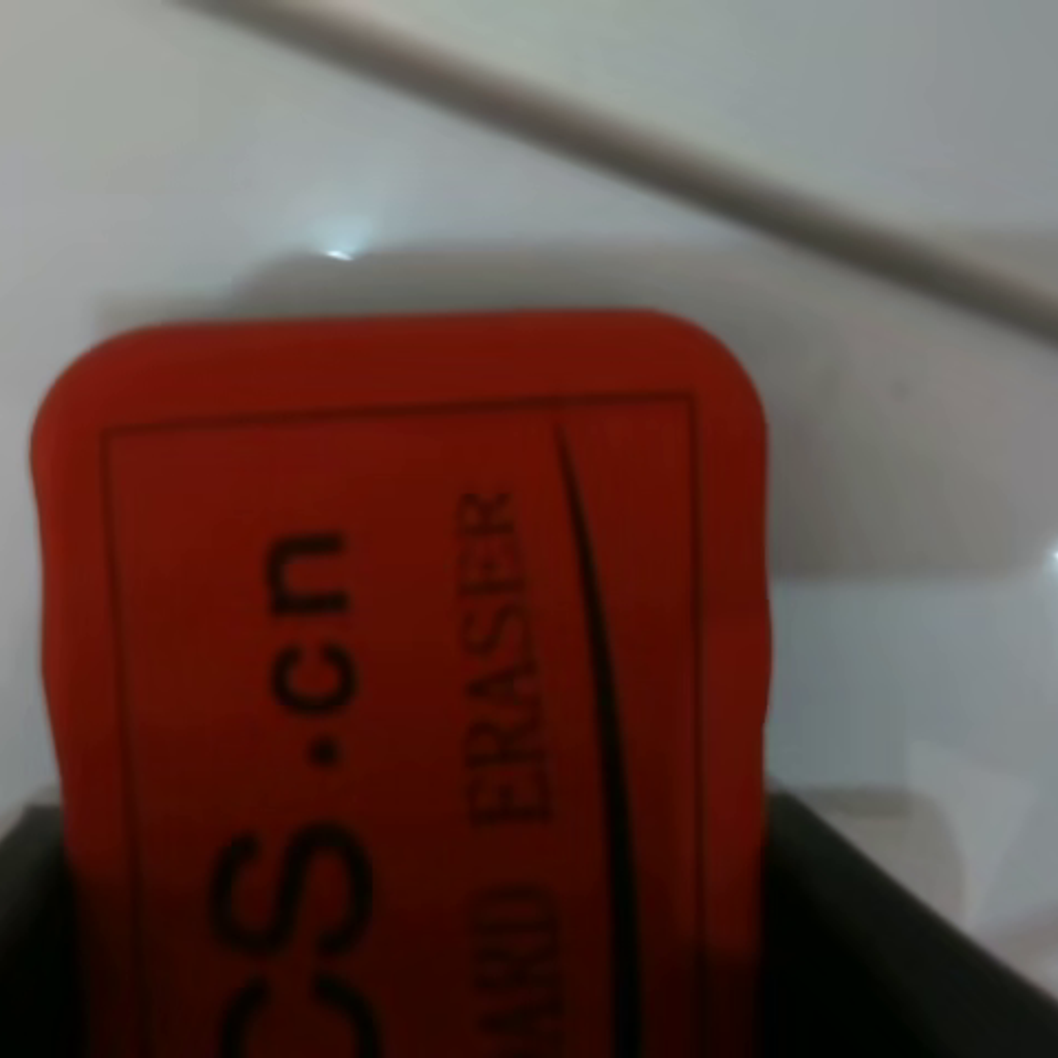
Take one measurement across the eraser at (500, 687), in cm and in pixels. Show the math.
Physical size ≈ 5.4 cm
Edge pixels: (48, 699), (769, 681)
Size in the image = √((769 - 48)² + (699 - 681)²) = 721 px
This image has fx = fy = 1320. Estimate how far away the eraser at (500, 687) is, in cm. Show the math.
Depth = focal length · physical size / size in the image = 1320 · 5.4 / 721 = 9.9 cm
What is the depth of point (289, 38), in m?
0.109
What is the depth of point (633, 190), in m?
0.113
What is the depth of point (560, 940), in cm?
10.1
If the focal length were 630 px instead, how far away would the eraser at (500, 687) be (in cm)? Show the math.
Depth = focal length · physical size / size in the image = 630 · 5.4 / 721 = 4.7 cm
